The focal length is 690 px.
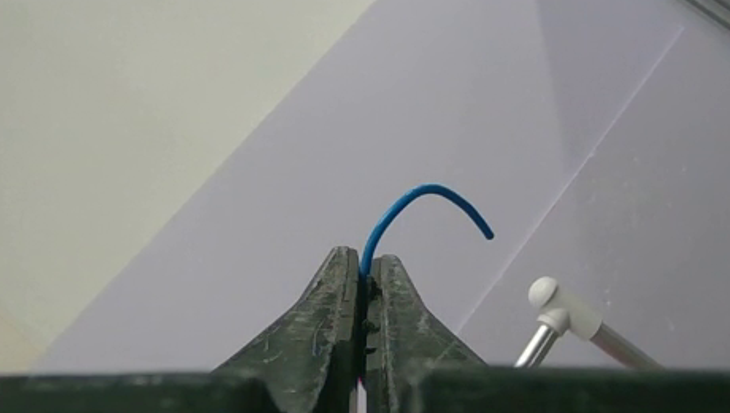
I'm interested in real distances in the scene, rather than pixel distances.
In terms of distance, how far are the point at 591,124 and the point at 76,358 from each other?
0.714 meters

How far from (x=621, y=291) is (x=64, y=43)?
2.777 ft

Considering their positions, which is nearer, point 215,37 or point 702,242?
point 702,242

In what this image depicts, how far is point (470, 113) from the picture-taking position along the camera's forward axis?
924mm

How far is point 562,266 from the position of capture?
2.818 feet

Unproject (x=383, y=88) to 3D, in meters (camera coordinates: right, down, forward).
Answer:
(0.025, -0.162, 0.934)

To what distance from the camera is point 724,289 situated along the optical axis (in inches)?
33.60

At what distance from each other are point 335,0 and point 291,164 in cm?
30.5

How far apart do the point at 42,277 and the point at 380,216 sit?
443 millimetres

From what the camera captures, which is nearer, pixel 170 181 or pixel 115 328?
pixel 115 328

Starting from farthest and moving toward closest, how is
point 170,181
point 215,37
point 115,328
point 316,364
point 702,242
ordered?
point 215,37
point 170,181
point 702,242
point 115,328
point 316,364

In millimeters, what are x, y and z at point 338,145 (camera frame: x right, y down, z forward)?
(-34, -81, 904)

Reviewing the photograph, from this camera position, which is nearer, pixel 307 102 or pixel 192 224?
pixel 192 224

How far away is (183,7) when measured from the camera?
3.370 feet

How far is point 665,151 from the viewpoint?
0.912m

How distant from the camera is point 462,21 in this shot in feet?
3.178

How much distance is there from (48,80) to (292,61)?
350 millimetres

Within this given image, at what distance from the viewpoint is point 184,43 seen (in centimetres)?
100.8

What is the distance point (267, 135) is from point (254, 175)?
58 mm

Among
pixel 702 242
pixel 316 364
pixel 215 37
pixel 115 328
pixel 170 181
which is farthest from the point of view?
pixel 215 37

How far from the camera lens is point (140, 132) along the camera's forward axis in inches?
37.77

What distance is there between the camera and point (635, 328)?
2.740ft

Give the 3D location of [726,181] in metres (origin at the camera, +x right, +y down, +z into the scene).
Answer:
(0.479, -0.033, 0.900)
